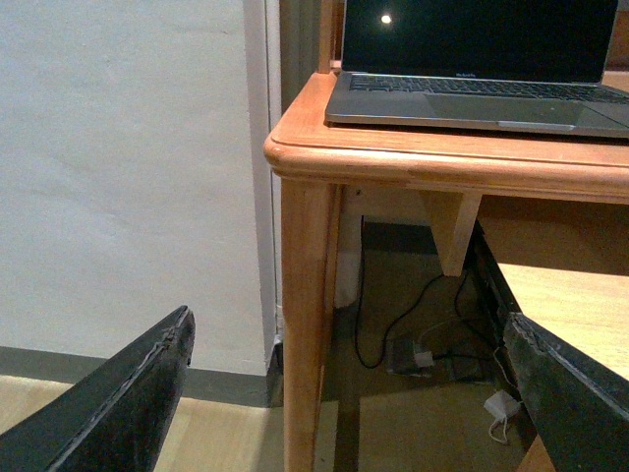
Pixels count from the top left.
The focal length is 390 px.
Operator: At what distance from the camera does the spot at (130, 396) appear?
Robot: 2.8 inches
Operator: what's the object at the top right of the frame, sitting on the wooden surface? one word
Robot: Laptop
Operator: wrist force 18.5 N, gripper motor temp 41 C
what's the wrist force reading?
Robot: 18.5 N
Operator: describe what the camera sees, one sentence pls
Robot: An open laptop sits on a wooden desk next to a pale wall, with cables and plugs on the floor underneath and dark gripper fingers at the lower left and right edges.
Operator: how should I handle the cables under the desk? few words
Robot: Gently, without yanking the plugs.
